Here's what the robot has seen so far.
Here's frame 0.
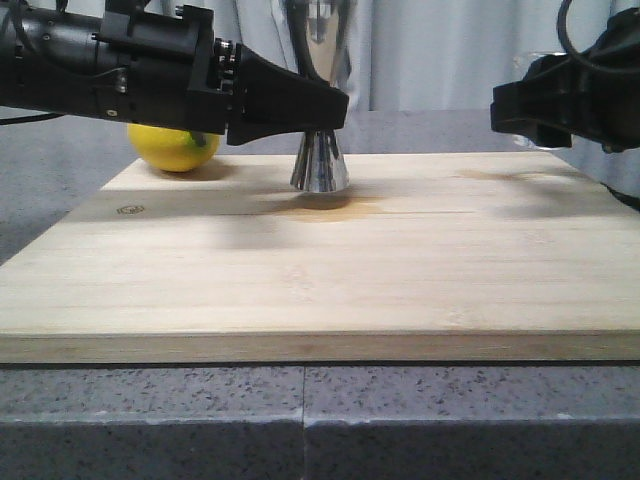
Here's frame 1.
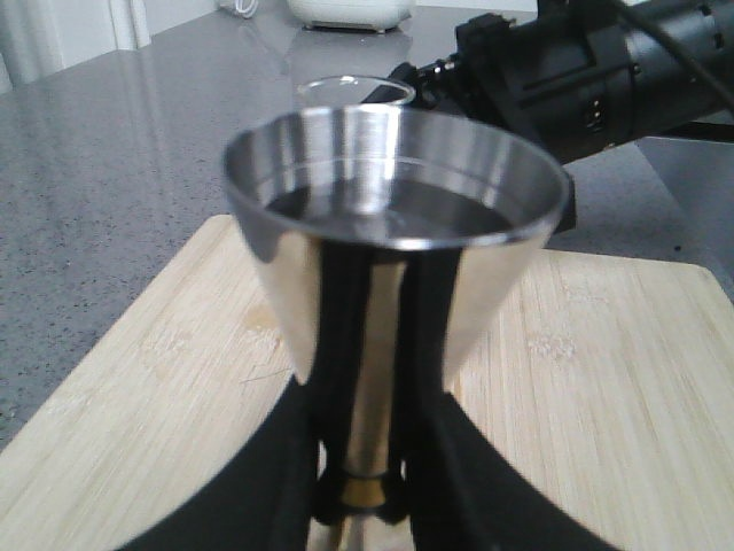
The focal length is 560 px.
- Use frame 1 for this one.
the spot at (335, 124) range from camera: 0.10 meters.
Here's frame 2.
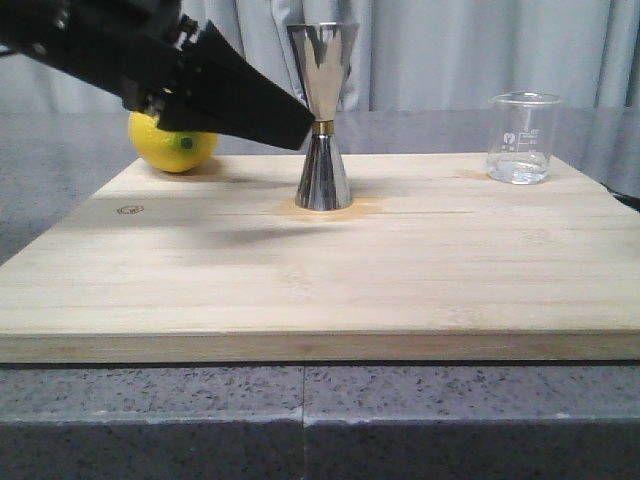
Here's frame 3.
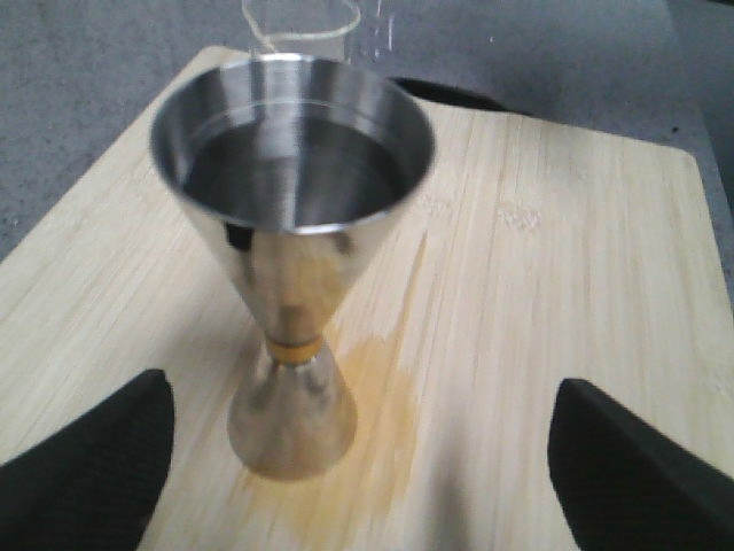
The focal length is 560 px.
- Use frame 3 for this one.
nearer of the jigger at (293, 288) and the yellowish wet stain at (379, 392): The jigger.
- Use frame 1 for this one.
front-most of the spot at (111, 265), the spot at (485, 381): The spot at (485, 381).
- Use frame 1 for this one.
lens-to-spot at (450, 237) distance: 0.10 meters.
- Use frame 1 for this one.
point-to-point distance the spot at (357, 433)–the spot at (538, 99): 0.18 meters.
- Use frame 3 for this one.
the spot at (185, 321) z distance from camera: 0.20 meters.
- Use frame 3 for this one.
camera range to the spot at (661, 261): 0.25 meters.
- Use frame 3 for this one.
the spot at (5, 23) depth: 0.35 meters.
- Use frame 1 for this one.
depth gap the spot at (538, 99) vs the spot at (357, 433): 0.14 meters.
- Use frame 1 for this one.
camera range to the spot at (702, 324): 0.26 meters.
